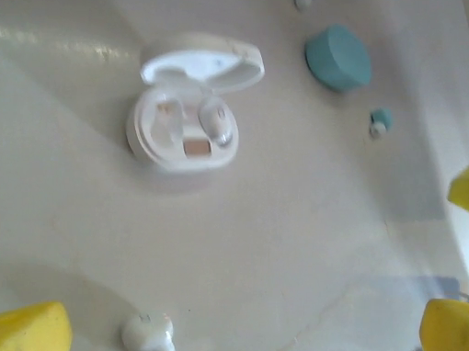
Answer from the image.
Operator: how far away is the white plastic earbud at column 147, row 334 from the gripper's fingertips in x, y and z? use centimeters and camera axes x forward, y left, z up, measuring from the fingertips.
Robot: 5.5, 3.9, -2.7
